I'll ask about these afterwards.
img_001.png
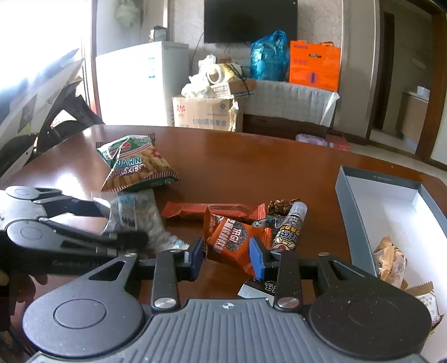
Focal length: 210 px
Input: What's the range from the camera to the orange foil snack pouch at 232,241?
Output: 17.7 centimeters
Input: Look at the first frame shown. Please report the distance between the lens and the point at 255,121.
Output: 178.2 centimeters
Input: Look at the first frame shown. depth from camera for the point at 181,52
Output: 168.2 centimeters
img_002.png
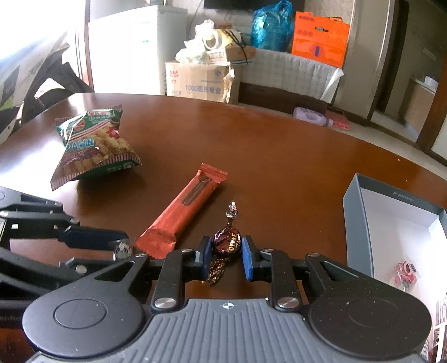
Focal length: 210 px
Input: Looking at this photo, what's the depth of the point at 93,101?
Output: 44.7 centimeters
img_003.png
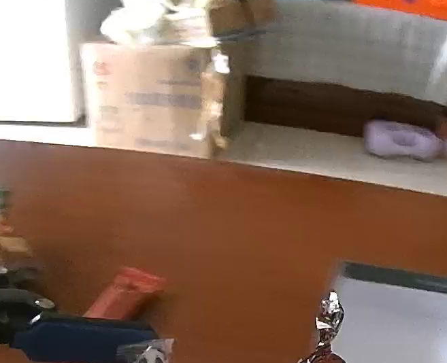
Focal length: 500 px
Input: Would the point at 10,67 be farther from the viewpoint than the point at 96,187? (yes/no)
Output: Yes
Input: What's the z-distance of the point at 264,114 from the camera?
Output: 199.9 centimeters
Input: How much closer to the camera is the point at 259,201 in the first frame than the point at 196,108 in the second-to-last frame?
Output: 9.5 centimeters
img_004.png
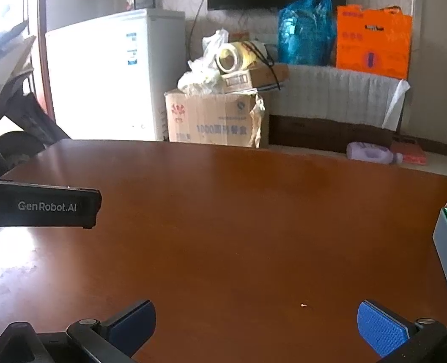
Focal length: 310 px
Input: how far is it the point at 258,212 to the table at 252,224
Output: 2.8 centimeters
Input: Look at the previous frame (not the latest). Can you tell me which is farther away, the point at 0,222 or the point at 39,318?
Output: The point at 0,222
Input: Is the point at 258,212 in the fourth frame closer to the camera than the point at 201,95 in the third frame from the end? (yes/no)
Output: Yes
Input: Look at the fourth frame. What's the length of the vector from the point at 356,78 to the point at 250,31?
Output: 86.5 centimeters
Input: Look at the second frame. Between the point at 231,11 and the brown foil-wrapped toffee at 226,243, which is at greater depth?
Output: The point at 231,11
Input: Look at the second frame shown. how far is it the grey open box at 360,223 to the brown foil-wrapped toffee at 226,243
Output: 12.4 centimeters
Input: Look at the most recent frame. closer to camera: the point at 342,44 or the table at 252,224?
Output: The table at 252,224
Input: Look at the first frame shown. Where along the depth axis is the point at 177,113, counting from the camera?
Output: 154.1 centimeters
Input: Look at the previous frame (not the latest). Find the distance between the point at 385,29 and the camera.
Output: 169.0 centimeters
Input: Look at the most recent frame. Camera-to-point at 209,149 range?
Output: 59.1 centimeters
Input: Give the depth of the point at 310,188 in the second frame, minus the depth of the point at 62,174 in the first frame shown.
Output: -12.0 centimeters
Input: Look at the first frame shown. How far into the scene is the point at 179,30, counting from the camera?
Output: 179.4 centimeters
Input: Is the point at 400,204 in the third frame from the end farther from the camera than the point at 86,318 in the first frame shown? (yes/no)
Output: Yes
